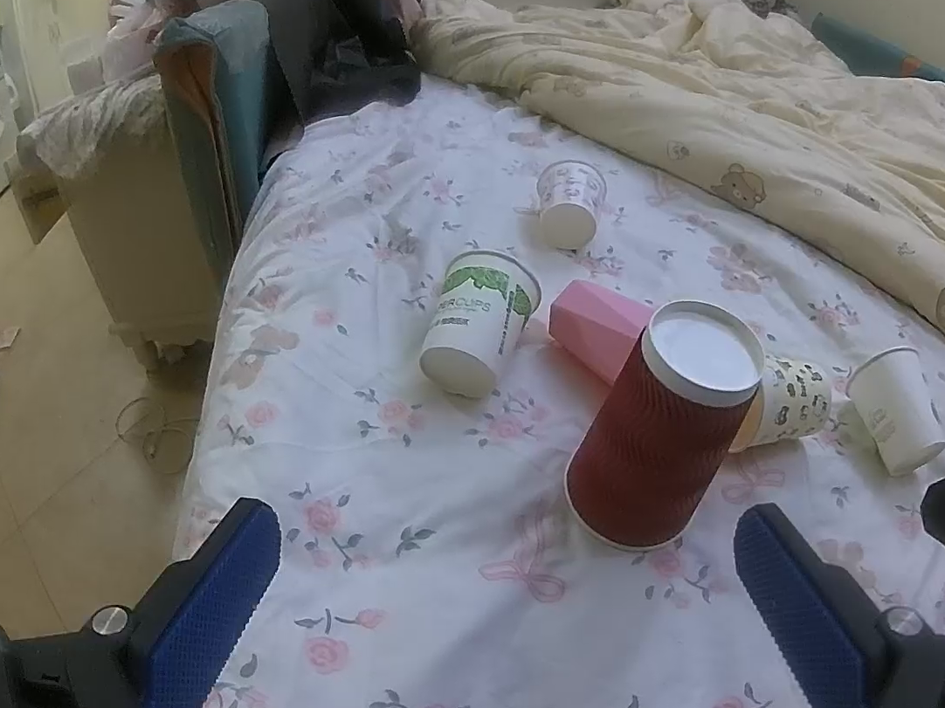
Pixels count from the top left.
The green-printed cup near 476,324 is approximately 5.8 centimetres in width.
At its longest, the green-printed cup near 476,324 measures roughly 10.1 centimetres.
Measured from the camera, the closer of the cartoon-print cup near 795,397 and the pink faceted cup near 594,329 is the cartoon-print cup.
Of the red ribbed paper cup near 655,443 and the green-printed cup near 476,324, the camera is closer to the red ribbed paper cup.
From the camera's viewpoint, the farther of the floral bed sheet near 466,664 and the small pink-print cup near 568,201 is the small pink-print cup.
